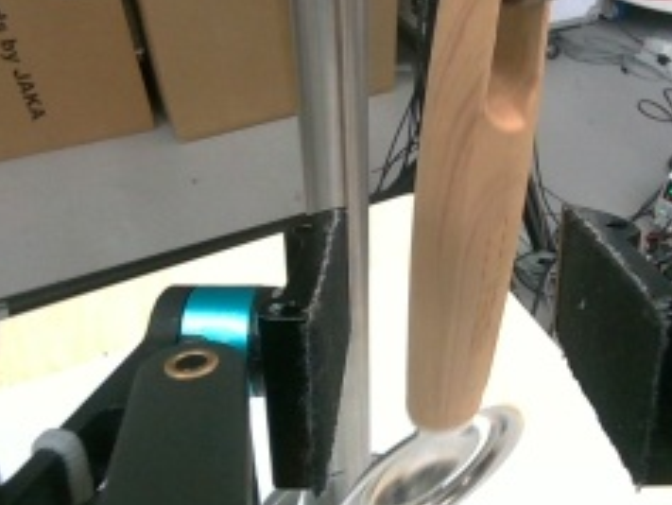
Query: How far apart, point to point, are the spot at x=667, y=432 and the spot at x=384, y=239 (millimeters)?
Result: About 537 millimeters.
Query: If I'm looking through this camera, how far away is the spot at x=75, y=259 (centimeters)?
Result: About 152.5 centimeters.
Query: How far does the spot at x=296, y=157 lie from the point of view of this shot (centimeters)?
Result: About 179.1 centimeters.
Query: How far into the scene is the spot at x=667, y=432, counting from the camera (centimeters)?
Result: About 7.5 centimeters.
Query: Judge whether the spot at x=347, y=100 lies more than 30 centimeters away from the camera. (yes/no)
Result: No.
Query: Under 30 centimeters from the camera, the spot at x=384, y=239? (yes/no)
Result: No.
